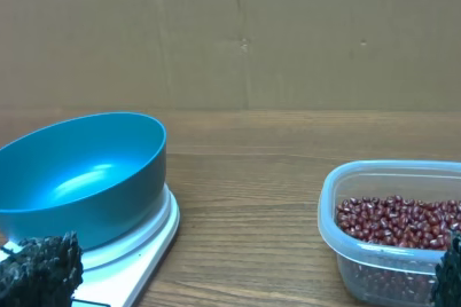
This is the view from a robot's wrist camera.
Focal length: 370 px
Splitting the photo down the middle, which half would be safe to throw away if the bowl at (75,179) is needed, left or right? right
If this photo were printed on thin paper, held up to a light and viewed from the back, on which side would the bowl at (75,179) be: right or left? right
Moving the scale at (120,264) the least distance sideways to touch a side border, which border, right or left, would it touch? left
